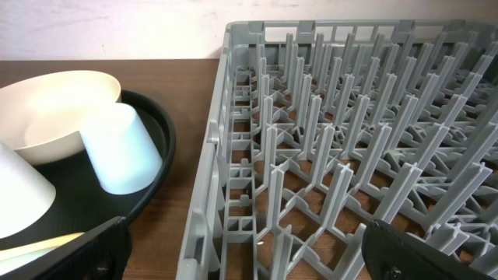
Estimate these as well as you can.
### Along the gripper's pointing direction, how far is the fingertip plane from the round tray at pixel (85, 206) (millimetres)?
148 mm

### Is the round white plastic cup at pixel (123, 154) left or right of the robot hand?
Left

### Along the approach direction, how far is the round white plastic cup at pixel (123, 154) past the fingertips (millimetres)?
160 mm

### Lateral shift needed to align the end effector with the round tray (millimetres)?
179 mm left

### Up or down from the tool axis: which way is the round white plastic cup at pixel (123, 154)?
Down

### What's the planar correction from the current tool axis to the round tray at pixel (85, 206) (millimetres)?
179 mm left, 112 mm down

